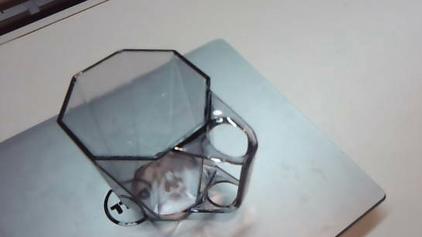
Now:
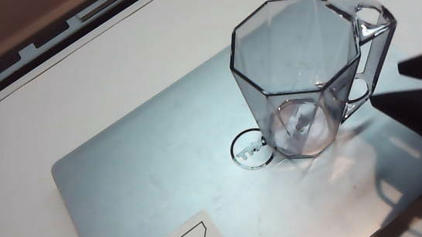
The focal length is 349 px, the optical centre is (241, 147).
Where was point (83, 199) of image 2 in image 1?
out of view
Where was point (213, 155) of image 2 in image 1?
[83, 205]
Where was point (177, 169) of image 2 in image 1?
[35, 221]
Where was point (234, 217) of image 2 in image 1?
out of view
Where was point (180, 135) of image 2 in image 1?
[47, 179]
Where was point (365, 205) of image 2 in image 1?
out of view
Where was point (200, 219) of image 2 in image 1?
out of view
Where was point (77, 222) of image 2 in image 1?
out of view
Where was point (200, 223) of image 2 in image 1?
out of view
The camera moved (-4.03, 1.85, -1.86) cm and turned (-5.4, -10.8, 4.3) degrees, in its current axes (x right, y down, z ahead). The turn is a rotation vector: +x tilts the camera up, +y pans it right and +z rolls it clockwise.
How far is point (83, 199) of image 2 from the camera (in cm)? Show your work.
Same point in image 1: out of view, so can't triangulate
Depth ~ 31.0 cm
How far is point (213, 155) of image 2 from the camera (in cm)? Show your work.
Same point in image 1: (83, 205)
Lens distortion: small
Corrected for the turn = (83, 205) rotated by (5.4, 10.8, -4.3) degrees = (161, 177)
Disparity in x = 161 - 213 = -52 px
Pixels from centre = 161 - 241 = -80 px
Depth = (focal length * move right - pixels from centre * move ahead) / disparity = (349 * (-4.03) - (-80) * (-1.86)) / (-52) = (-1406.47 - 148.8) / (-52) = -1555.27 / (-52) = 29.9 cm
